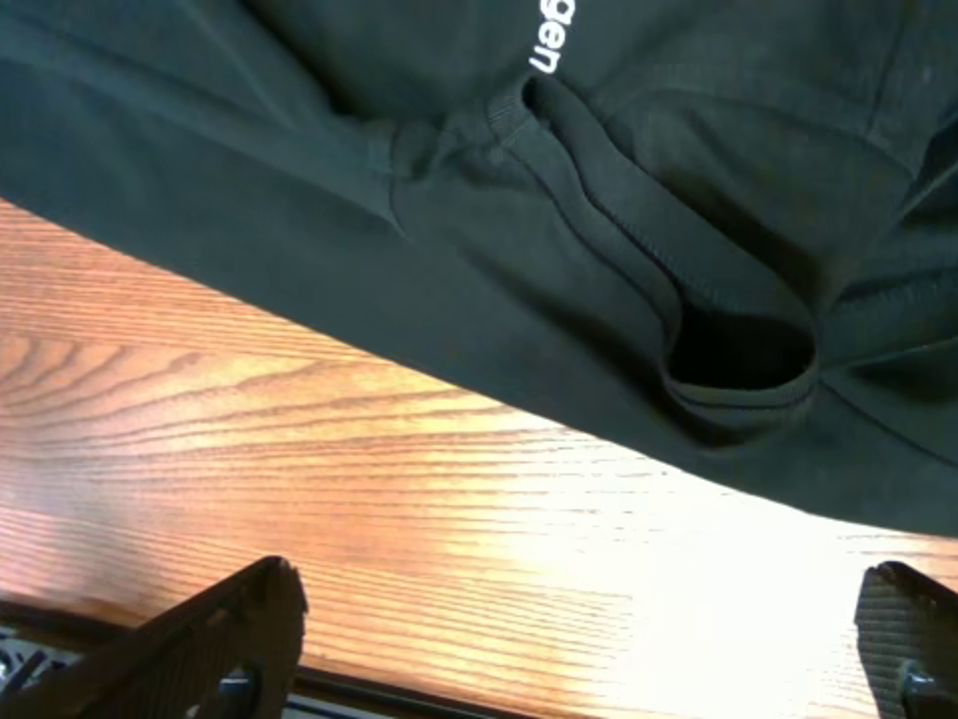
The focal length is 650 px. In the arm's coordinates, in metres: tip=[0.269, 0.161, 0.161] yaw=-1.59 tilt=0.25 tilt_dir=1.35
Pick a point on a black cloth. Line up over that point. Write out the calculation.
Black cloth: at (689, 238)
Where the gripper would land: (678, 316)
Error right in the picture ≈ 0.002 m
Error up in the picture ≈ 0.026 m
Picture right, in the arm's axes = (cos(yaw), sin(yaw)) = (cos(-1.59), sin(-1.59)) = (-0.019, -1.000)
Picture up, in the arm's axes = (-sin(yaw), cos(yaw)) = (1.000, -0.019)
Move = error right × picture right + error up × picture up = 0.002 × (-0.019, -1.000) + 0.026 × (1.000, -0.019) = (0.026, -0.002) m
Target = tip + move = (0.269, 0.161) + (0.026, -0.002) = (0.295, 0.159) m
Distance to move = √(0.026² + (-0.002)²) = 0.026 m
Already lined up (within 0.02 m)? 0.026 ≥ 0.02, so no
